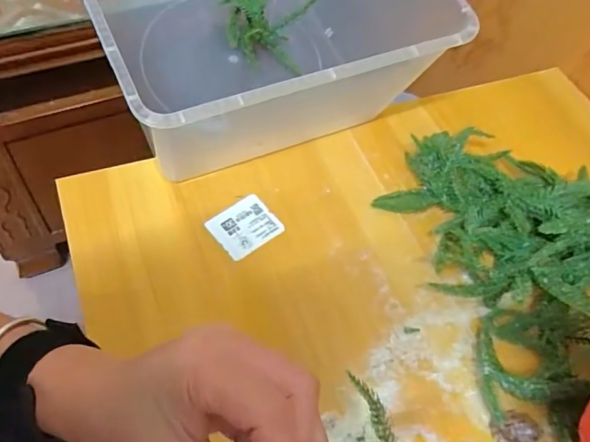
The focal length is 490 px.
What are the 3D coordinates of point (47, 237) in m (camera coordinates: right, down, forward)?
(-0.442, 0.030, 0.834)

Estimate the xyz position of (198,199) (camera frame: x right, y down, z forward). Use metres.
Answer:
(-0.092, -0.020, 0.453)

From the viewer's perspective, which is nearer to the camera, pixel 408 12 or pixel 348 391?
pixel 348 391

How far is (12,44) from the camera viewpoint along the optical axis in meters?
0.511

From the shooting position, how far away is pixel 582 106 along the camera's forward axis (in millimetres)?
619

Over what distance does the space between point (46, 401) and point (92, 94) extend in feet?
1.752

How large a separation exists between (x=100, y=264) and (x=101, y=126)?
347 millimetres

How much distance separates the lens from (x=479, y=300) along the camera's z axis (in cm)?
44.3

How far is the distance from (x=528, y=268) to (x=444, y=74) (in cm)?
46.8

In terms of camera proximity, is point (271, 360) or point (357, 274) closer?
point (271, 360)

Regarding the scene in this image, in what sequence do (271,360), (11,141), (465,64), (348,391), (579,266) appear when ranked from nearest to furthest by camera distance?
(271,360) < (348,391) < (579,266) < (11,141) < (465,64)

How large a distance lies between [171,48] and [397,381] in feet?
1.368

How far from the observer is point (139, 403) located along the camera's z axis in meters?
0.189

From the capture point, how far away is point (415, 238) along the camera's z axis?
1.555 feet

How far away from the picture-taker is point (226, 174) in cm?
48.0

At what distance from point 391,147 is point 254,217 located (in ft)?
0.568

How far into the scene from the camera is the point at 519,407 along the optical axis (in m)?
0.399

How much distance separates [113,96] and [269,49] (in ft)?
0.828

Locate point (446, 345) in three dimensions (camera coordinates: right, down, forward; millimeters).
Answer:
(122, 103, 417)

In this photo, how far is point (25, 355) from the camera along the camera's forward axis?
0.231m

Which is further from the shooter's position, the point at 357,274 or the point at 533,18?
the point at 533,18

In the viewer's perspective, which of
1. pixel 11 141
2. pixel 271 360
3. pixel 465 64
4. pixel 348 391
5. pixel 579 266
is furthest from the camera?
pixel 465 64

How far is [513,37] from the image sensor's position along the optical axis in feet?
2.362
